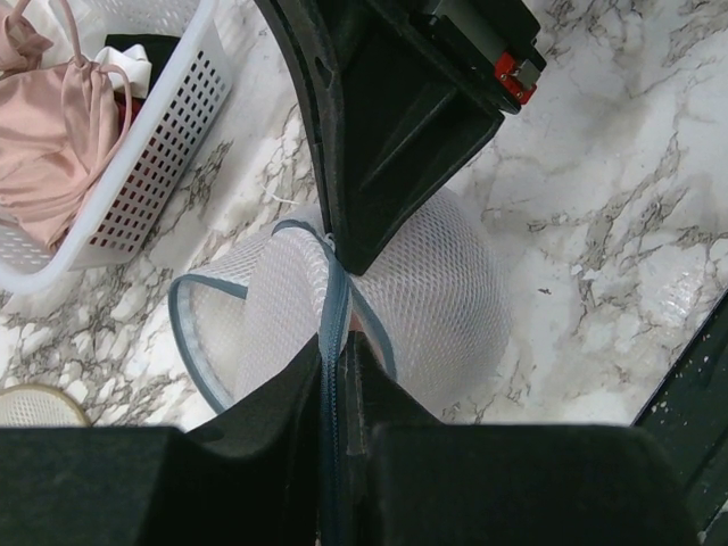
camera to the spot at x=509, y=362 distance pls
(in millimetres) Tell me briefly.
The spot at x=509, y=362 sits 343 mm from the camera.
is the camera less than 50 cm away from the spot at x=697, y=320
yes
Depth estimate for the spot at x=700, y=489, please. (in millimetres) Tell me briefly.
The camera sees the spot at x=700, y=489 at a depth of 303 mm.
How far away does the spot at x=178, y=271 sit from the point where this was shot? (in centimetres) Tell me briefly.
The camera sees the spot at x=178, y=271 at a depth of 41.7 cm.
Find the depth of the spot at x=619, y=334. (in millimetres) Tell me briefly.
In camera coordinates, the spot at x=619, y=334 has a depth of 330 mm.
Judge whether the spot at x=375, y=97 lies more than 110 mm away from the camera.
yes
